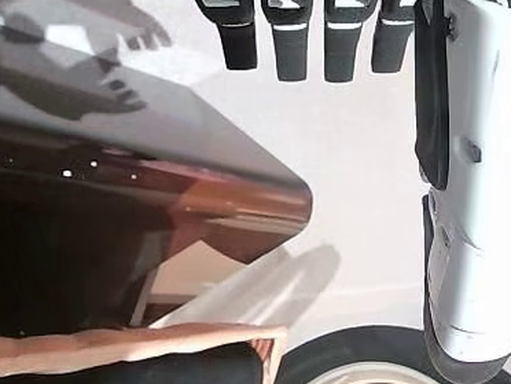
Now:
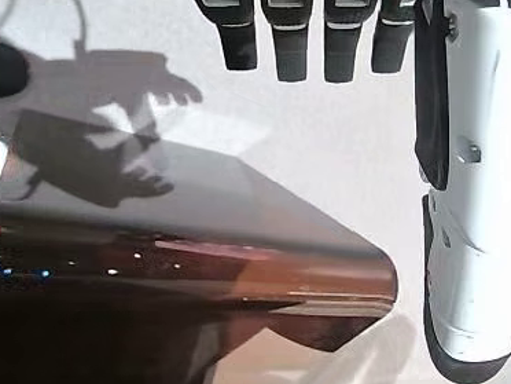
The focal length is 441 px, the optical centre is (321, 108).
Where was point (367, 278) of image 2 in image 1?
[287, 202]
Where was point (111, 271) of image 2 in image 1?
[66, 173]
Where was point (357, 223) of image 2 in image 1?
[301, 161]
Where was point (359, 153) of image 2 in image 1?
[310, 97]
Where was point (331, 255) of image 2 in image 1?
[264, 181]
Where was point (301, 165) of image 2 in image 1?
[253, 102]
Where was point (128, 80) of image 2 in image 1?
out of view
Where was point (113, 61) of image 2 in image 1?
out of view
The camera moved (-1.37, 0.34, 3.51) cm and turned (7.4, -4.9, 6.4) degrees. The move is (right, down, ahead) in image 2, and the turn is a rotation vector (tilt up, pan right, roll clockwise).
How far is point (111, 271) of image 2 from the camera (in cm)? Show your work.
Match in image 1: (66, 173)
Lens distortion: small
With the camera's turn undone = (66, 173) rotated by (-7.4, 4.9, -6.4) degrees = (119, 254)
Disparity in y = 254 - 271 = -17 px
Pixels from centre = 254 - 108 = 146 px
Depth = (focal length * move down - pixels from centre * move ahead) / disparity = (441 * 0.34 - 146 * 3.51) / (-17) = (149.94 - 512.46) / (-17) = -362.52 / (-17) = 21.3 cm
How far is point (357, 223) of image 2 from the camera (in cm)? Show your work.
Match in image 1: (301, 161)
Lens distortion: small
With the camera's turn undone = (301, 161) rotated by (-7.4, 4.9, -6.4) degrees = (348, 220)
Disparity in x = 348 - 357 = -9 px, too small to triangulate
Estimated depth: about 79.4 cm
